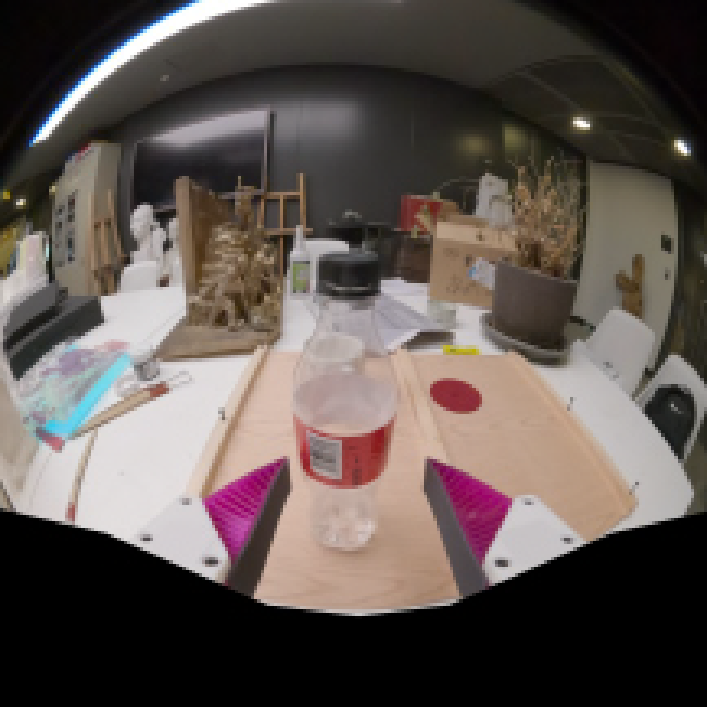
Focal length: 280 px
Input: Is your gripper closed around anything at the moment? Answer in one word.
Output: No
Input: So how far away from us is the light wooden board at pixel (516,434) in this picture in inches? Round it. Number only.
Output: 14
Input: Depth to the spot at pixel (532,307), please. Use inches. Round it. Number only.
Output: 21
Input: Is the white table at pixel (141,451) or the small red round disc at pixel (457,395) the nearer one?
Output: white table
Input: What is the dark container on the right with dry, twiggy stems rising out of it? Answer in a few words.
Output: A plant pot
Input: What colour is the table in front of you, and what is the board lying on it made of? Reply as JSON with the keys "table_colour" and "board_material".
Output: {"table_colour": "white", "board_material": "wood"}
